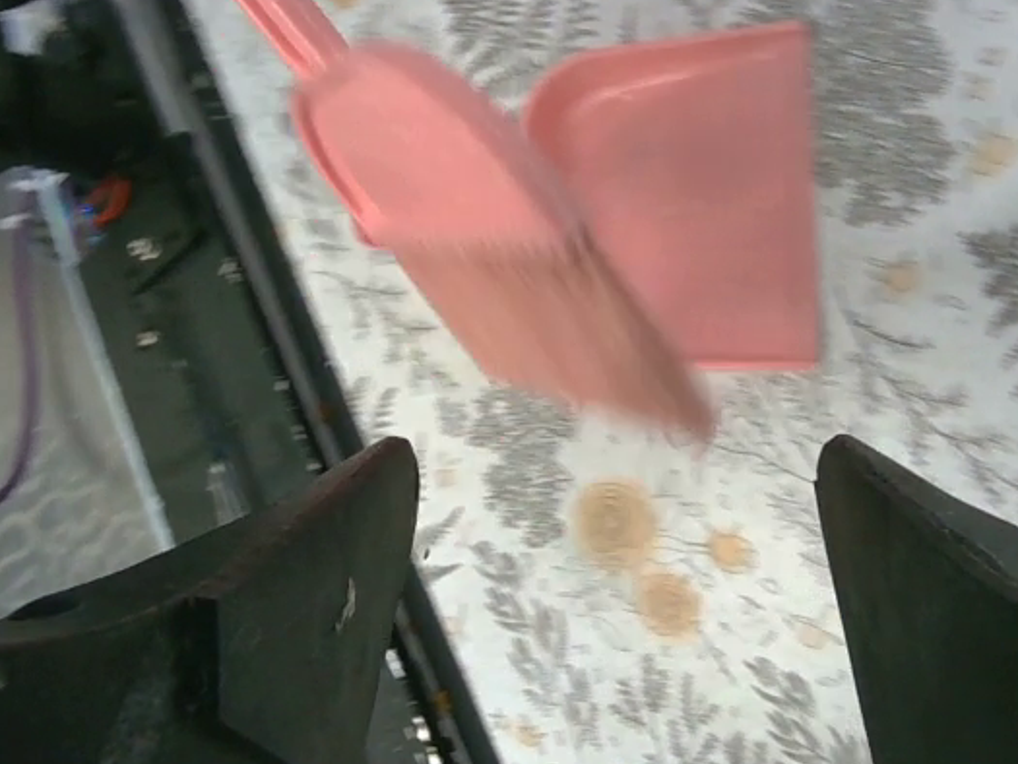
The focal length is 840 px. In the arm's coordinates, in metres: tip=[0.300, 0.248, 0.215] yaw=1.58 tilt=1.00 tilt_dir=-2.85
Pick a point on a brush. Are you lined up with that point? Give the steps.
Brush: at (499, 218)
Spot straight below the gripper: (713, 442)
Error right in the picture ≈ -0.034 m
Error up in the picture ≈ 0.049 m
Picture right, in the arm's axes = (cos(yaw), sin(yaw)) = (cos(1.58), sin(1.58)) = (-0.009, 1.000)
Picture up, in the arm's axes = (-sin(yaw), cos(yaw)) = (-1.000, -0.009)
Move = error right × picture right + error up × picture up = -0.034 × (-0.009, 1.000) + 0.049 × (-1.000, -0.009) = (-0.049, -0.034) m
Goal = tip + move = (0.300, 0.248) + (-0.049, -0.034) = (0.251, 0.214) m
Distance to move = √((-0.049)² + (-0.034)²) = 0.060 m
Lined up (within 0.02 m)? 0.060 ≥ 0.02, so no
